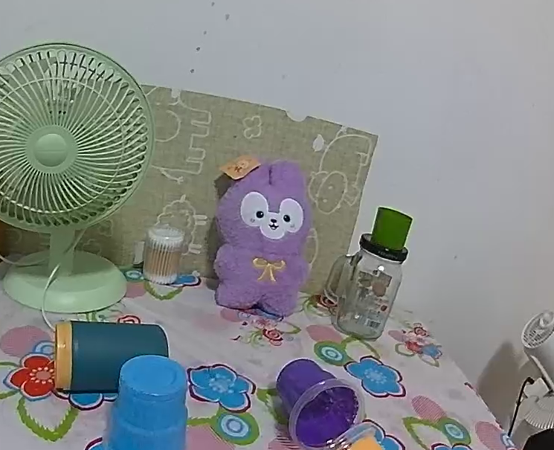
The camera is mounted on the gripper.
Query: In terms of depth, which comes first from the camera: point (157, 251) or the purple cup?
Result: the purple cup
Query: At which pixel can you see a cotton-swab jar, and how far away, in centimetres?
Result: (165, 256), 66.3 centimetres
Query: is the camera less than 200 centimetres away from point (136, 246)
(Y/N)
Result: Y
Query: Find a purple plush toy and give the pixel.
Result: (264, 241)
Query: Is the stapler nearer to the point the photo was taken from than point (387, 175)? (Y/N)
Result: not in view
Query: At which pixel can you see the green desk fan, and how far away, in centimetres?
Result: (56, 174), 43.3 centimetres
